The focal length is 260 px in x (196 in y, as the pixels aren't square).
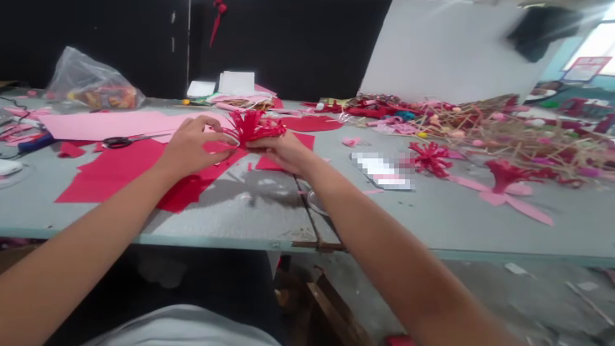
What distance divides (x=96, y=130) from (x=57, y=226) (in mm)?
361

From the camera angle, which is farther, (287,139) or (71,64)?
(71,64)

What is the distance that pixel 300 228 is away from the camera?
0.422 m

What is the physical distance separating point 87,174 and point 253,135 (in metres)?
0.318

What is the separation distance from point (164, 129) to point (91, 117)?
21.0cm

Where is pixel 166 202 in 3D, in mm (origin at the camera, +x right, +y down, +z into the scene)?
(-219, 65, 395)

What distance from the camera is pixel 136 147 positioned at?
0.527 m

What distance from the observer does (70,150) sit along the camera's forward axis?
43.5 centimetres

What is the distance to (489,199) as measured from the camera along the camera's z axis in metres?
0.641

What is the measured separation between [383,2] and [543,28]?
685 millimetres

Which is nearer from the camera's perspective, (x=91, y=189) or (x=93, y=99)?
(x=91, y=189)

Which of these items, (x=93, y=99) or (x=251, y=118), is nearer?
(x=251, y=118)

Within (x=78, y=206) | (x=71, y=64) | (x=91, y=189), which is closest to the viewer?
(x=78, y=206)

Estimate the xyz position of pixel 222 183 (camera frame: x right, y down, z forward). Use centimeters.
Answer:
(-15.4, 2.7, 47.5)

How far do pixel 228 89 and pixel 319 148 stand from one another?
57.0 centimetres

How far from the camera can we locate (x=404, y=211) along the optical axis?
0.532 meters

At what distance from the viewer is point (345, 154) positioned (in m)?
0.716

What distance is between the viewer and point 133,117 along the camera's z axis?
657 mm

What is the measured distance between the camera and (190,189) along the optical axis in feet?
1.429

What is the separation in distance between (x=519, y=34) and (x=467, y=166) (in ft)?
3.333

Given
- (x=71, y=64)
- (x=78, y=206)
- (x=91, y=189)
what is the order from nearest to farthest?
(x=78, y=206)
(x=91, y=189)
(x=71, y=64)

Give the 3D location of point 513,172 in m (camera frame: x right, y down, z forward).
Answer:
(0.401, -0.014, 0.656)

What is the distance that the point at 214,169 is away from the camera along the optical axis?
0.514 metres
